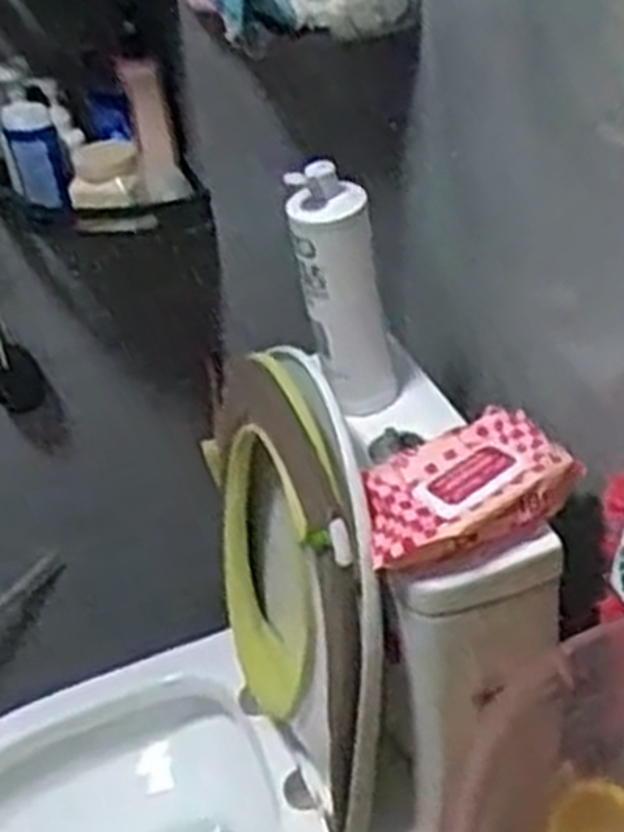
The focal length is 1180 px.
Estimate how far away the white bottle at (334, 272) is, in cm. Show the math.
Edge pixels: (319, 159), (361, 417)
Physical span ≈ 25.7 cm
Span in pixels = √((361 − 319)² + (417 − 159)²) = 261 px
Distance = focal length × physical span / span in pixels = 1180 × 25.7 / 261 = 116.2 cm
